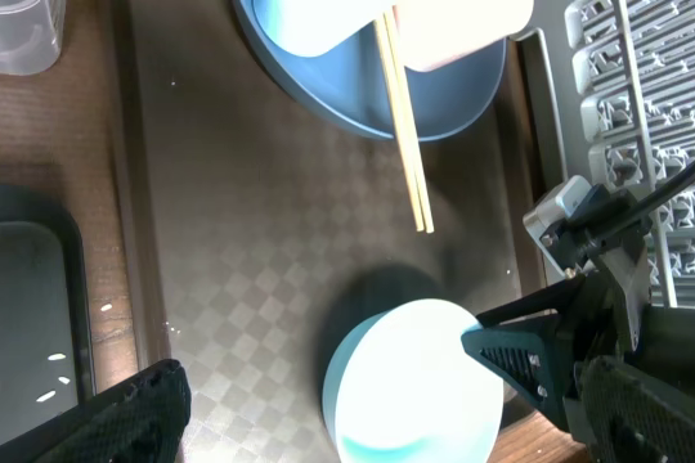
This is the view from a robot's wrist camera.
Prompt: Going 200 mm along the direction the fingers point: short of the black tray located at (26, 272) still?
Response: No

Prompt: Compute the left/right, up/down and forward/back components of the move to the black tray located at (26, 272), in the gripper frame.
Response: Left 163 mm, down 27 mm, forward 91 mm

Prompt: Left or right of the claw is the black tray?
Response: Left

